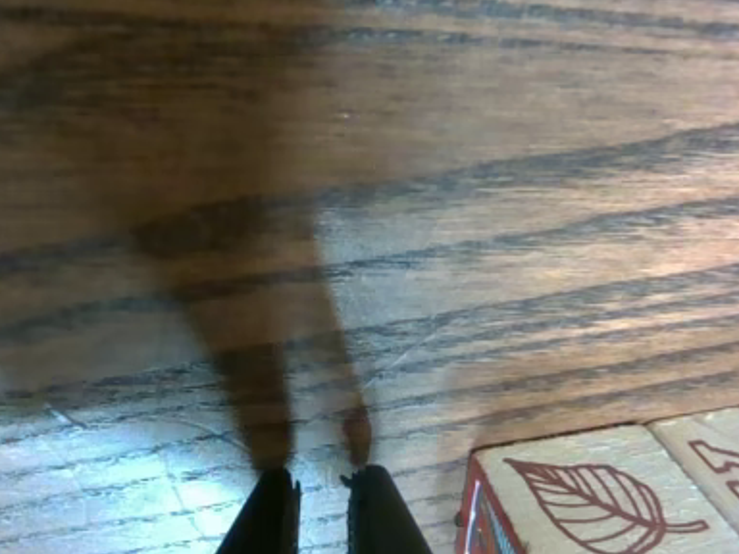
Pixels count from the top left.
Operator: Which object has the greater depth, the spot at pixel (695, 487) or the spot at pixel (599, 81)?
Robot: the spot at pixel (695, 487)
Operator: Which object has the greater depth, the spot at pixel (8, 306) or the spot at pixel (551, 345)?
Robot: the spot at pixel (551, 345)
Operator: Which object has the greater depth, the spot at pixel (74, 204) or the spot at pixel (528, 458)?
Robot: the spot at pixel (528, 458)
Operator: Range to the spot at pixel (131, 549)?
Robot: 9.7 cm
Operator: I need the actual distance from the spot at pixel (131, 549) to the spot at pixel (528, 458), not the on-screen one.
Robot: 6.5 cm
Operator: Give an estimate of the distance between the spot at pixel (551, 345) and the spot at pixel (695, 487).
Robot: 3.1 cm
